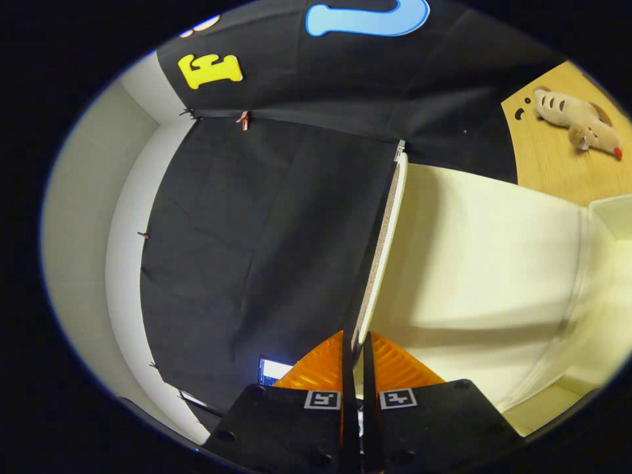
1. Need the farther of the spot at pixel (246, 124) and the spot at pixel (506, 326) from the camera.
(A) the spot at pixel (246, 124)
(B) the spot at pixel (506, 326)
A
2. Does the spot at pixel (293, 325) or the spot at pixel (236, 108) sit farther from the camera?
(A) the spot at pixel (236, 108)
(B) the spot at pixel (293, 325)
A
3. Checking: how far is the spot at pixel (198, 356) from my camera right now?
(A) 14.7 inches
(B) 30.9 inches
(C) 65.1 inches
B
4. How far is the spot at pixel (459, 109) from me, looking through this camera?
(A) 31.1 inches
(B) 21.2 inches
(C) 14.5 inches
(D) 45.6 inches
B
